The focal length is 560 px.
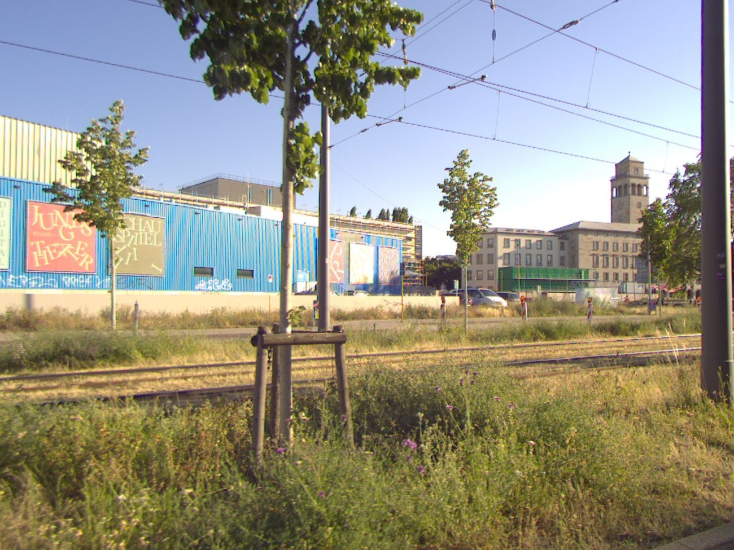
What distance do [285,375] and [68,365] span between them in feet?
15.4

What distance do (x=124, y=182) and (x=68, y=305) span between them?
48.3ft

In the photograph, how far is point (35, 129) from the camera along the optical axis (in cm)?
5533

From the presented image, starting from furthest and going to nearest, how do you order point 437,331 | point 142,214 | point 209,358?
1. point 142,214
2. point 437,331
3. point 209,358

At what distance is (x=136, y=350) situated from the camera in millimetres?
12359

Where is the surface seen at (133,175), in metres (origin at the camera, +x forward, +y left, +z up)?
(14.28, 5.87, 2.40)

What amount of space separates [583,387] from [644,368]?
2097mm

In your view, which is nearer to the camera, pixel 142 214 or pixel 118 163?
pixel 118 163

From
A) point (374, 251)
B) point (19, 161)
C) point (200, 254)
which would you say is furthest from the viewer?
point (374, 251)

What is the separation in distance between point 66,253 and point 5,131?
76.1 feet

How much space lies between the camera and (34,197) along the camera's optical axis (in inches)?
1444

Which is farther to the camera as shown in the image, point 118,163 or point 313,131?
point 118,163

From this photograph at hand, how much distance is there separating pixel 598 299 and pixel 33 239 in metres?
40.8

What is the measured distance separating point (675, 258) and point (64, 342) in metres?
83.1

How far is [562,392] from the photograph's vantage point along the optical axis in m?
7.96

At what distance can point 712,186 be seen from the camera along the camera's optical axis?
6751mm

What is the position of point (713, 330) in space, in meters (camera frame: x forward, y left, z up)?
(6.69, -4.28, -0.66)

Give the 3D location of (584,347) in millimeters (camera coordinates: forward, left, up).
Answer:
(14701, -5858, -1858)

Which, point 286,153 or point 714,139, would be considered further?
point 714,139

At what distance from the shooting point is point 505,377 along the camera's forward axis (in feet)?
16.8

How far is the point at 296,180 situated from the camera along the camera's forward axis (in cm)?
426

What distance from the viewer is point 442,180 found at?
20072 mm

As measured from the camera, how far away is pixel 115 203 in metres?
14.3
